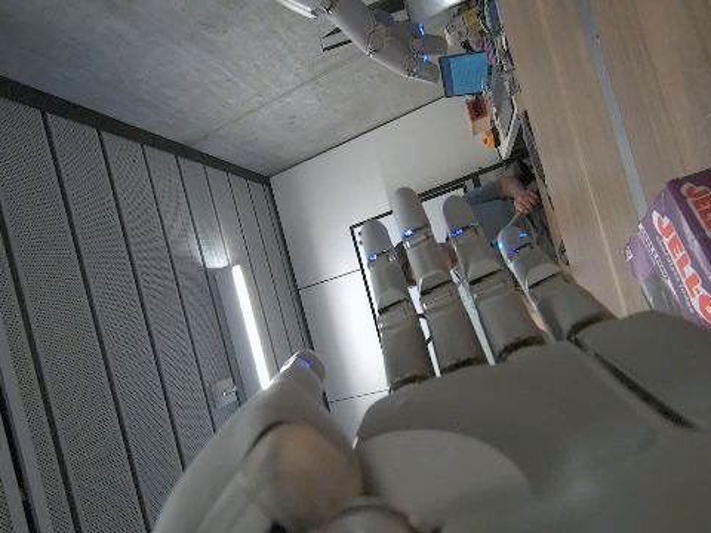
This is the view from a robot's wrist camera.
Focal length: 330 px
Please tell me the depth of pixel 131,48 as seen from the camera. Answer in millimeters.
Roughly 1367 millimeters from the viewpoint.
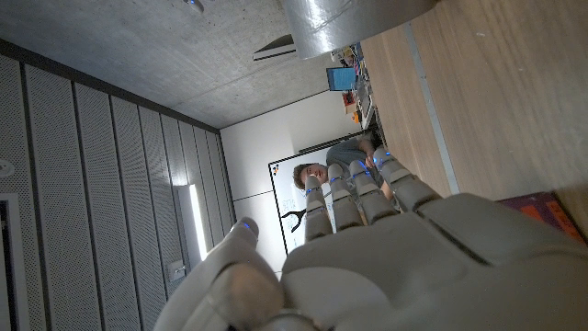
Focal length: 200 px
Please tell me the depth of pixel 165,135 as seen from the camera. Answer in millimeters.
Roughly 1830 millimeters from the viewpoint.
